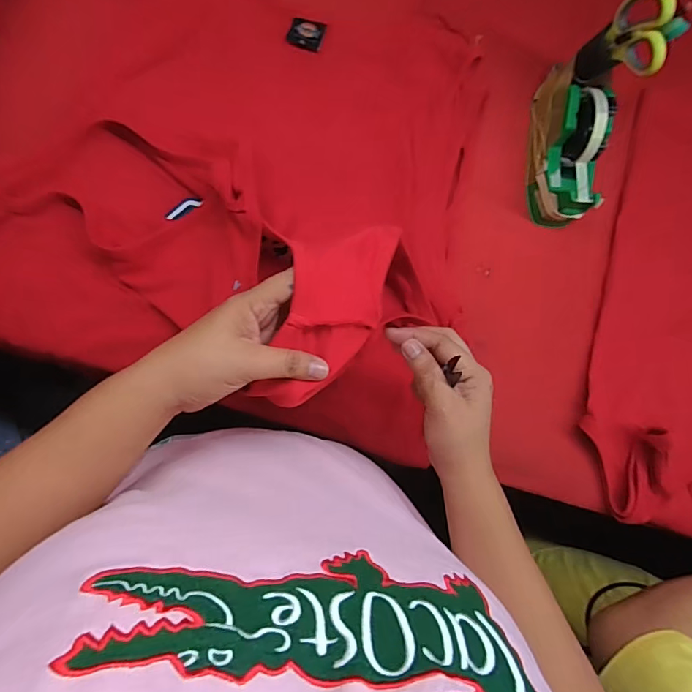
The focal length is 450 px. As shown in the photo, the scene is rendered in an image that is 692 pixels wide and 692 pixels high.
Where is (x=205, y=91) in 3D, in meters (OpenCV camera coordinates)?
(-0.176, -0.321, 0.566)

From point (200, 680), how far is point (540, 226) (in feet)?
1.946

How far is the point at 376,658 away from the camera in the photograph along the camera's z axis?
0.192 m

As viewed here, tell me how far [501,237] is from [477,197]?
6.2 cm

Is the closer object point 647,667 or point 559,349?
point 647,667

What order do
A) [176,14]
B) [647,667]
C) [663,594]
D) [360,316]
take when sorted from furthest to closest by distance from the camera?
1. [176,14]
2. [663,594]
3. [647,667]
4. [360,316]

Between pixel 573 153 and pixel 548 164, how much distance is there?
0.098ft

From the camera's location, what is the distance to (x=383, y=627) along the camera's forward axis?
20.6cm

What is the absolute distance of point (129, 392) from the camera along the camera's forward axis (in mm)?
316

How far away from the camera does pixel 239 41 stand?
1.782 feet

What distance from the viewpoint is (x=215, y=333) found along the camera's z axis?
31.7 centimetres

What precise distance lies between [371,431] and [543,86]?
48.3cm

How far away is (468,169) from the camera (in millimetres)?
573

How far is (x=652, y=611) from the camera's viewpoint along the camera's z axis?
18.80 inches

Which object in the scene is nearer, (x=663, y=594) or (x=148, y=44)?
(x=663, y=594)

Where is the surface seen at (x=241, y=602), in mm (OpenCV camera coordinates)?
(-45, 112, 196)

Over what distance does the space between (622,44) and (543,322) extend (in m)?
0.309

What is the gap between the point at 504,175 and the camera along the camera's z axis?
0.589 metres

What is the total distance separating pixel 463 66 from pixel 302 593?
0.579 meters

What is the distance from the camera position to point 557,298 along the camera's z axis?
0.604m

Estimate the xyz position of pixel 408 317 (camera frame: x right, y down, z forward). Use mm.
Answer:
(76, -34, 544)

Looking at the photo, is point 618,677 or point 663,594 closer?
point 618,677

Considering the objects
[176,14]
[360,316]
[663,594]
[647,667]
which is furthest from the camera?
[176,14]
